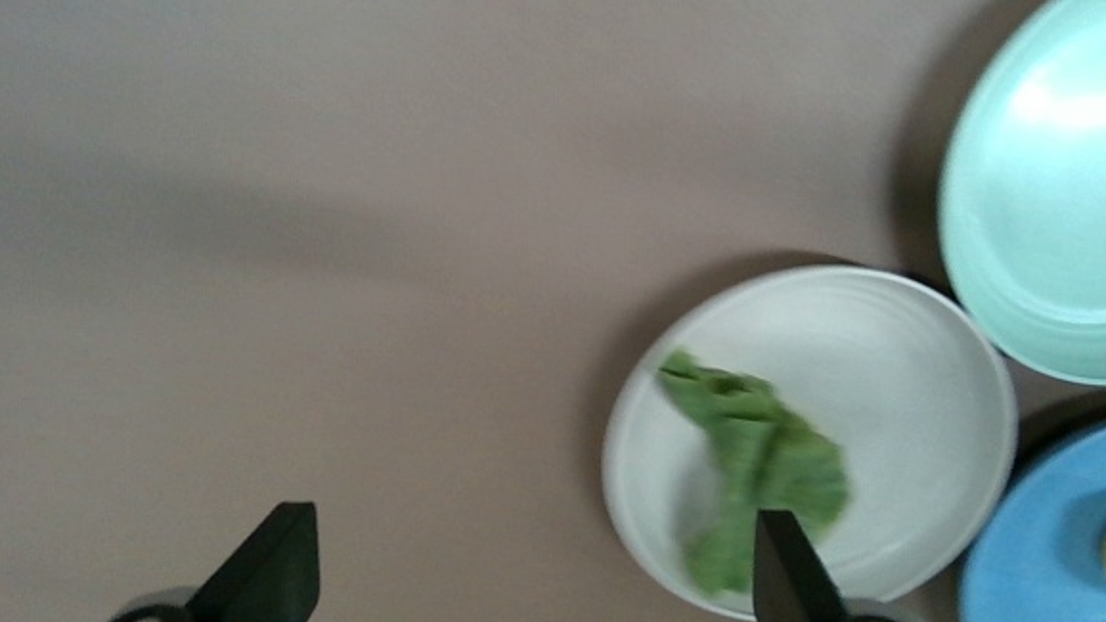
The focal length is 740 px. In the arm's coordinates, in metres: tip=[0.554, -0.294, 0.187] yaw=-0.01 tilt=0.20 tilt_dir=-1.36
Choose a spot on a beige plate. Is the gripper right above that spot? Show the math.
Beige plate: at (925, 372)
Where the gripper would land: (542, 282)
Gap right in the image ~ 0.185 m
Gap up in the image ~ -0.049 m
Image right, in the arm's axes = (cos(yaw), sin(yaw)) = (cos(-0.01), sin(-0.01)) = (1.000, -0.010)
Image up, in the arm's axes = (-sin(yaw), cos(yaw)) = (0.010, 1.000)
Move = gap right * image right + gap up * image up = 0.185 * (1.000, -0.010) + (-0.049) * (0.010, 1.000) = (0.185, -0.051) m
New position = tip + move = (0.554, -0.294) + (0.185, -0.051) = (0.739, -0.345) m
Length of the move = sqrt(0.185**2 + (-0.051)**2) = 0.192 m
Lined up (within 0.02 m)? 0.192 >= 0.02, so no
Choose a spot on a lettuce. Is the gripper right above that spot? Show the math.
Lettuce: at (749, 467)
Where the gripper would land: (542, 282)
Gap right in the image ~ 0.096 m
Gap up in the image ~ -0.091 m
Image right, in the arm's axes = (cos(yaw), sin(yaw)) = (cos(-0.01), sin(-0.01)) = (1.000, -0.010)
Image up, in the arm's axes = (-sin(yaw), cos(yaw)) = (0.010, 1.000)
Move = gap right * image right + gap up * image up = 0.096 * (1.000, -0.010) + (-0.091) * (0.010, 1.000) = (0.095, -0.092) m
New position = tip + move = (0.554, -0.294) + (0.095, -0.092) = (0.649, -0.386) m
Length of the move = sqrt(0.095**2 + (-0.092)**2) = 0.132 m
Lined up (within 0.02 m)? 0.132 >= 0.02, so no
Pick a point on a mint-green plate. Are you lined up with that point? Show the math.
Mint-green plate: at (1076, 180)
Where the gripper would land: (542, 282)
Gap right in the image ~ 0.246 m
Gap up in the image ~ 0.042 m
Image right, in the arm's axes = (cos(yaw), sin(yaw)) = (cos(-0.01), sin(-0.01)) = (1.000, -0.010)
Image up, in the arm's axes = (-sin(yaw), cos(yaw)) = (0.010, 1.000)
Move = gap right * image right + gap up * image up = 0.246 * (1.000, -0.010) + 0.042 * (0.010, 1.000) = (0.246, 0.040) m
New position = tip + move = (0.554, -0.294) + (0.246, 0.040) = (0.800, -0.254) m
Length of the move = sqrt(0.246**2 + 0.040**2) = 0.249 m
Lined up (within 0.02 m)? 0.249 >= 0.02, so no
